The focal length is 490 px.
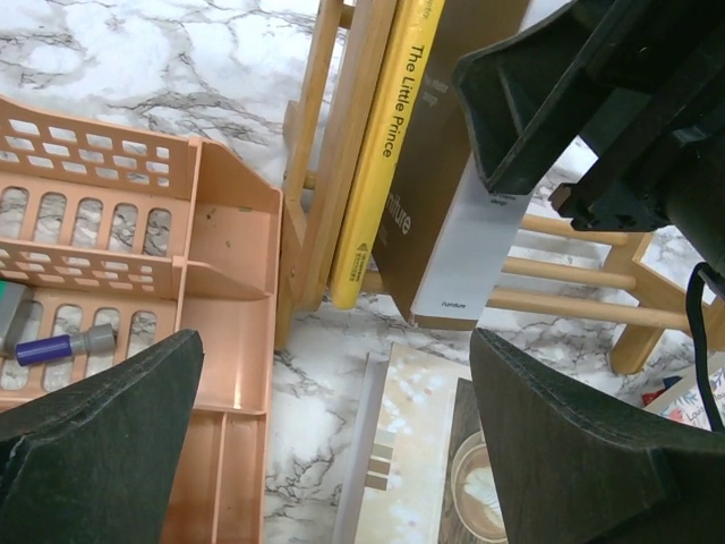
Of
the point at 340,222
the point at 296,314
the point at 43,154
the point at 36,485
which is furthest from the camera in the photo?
the point at 296,314

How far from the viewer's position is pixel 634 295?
469 mm

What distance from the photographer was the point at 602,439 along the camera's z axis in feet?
0.23

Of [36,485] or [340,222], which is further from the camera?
[340,222]

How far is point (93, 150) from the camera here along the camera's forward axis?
1.023 feet

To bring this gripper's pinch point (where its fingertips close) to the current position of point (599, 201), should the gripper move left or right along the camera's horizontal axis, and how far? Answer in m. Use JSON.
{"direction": "right", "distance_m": 0.087}

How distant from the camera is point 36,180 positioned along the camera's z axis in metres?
0.34

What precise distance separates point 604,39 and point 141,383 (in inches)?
5.99

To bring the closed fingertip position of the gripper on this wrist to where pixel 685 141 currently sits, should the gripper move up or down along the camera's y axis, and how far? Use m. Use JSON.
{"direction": "up", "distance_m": 0.058}

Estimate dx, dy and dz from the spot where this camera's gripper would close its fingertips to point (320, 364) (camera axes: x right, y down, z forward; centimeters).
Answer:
(-2.4, 5.1, 23.2)

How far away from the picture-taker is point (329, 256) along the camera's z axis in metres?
0.26

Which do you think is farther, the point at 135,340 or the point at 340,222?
the point at 135,340

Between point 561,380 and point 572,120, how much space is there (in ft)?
0.33

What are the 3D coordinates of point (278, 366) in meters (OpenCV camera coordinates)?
(-0.064, 0.072, 0.369)

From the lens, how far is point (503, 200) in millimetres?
239

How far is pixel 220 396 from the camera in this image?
323mm

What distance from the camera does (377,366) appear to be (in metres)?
0.40

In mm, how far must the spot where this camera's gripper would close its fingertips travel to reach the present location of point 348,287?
108

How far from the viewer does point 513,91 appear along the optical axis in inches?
7.40

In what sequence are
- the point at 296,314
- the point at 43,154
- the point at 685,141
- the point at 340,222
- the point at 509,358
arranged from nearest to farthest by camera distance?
the point at 509,358 < the point at 685,141 < the point at 340,222 < the point at 43,154 < the point at 296,314

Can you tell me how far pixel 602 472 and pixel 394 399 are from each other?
282 mm

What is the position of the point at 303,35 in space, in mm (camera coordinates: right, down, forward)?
(-58, -229, 475)

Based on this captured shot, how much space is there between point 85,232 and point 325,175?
0.673 feet

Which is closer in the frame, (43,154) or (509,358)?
(509,358)

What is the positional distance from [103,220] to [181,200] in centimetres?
5.7

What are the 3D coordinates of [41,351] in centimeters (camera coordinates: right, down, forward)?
(-20.0, 5.0, 30.1)

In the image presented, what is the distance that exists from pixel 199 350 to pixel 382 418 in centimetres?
21.7
